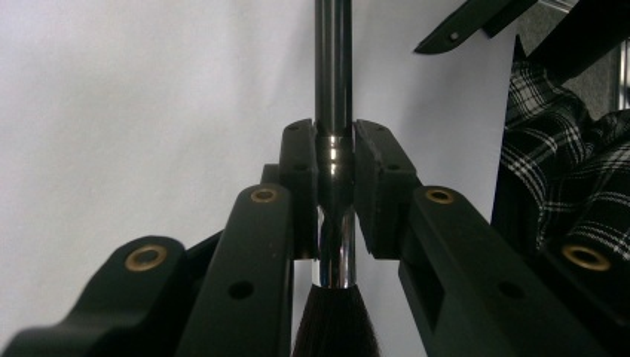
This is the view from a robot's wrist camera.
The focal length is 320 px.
line length the black brush at (333, 112) to the spot at (507, 165) (mm):
171
more distant of the black brush at (333, 112) / the spot at (9, 177):
spot at (9, 177)
depth of the spot at (488, 48) (mm):
197
the spot at (119, 214) / the spot at (300, 46) distance (mm):
123
